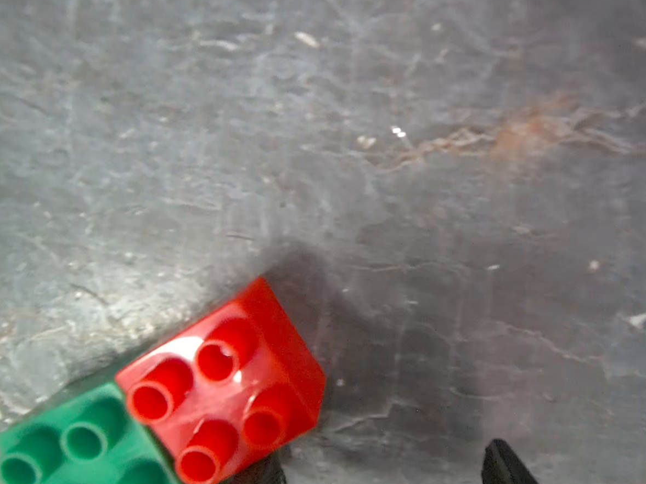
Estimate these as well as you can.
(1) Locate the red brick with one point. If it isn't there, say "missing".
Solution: x=224, y=387
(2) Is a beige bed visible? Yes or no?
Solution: no
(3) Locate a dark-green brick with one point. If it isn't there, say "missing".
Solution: x=99, y=472
